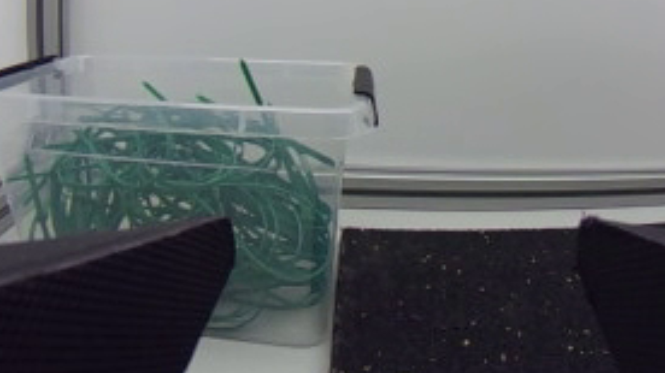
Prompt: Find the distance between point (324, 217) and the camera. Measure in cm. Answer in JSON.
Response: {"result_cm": 33.2}

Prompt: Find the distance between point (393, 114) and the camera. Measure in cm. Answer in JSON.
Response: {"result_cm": 62.6}

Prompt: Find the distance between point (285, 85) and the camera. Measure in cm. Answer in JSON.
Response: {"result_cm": 46.7}

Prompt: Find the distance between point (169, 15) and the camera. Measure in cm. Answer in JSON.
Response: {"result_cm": 59.9}

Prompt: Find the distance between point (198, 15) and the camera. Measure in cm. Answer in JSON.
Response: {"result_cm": 59.7}

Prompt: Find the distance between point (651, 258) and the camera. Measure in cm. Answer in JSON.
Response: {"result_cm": 7.7}

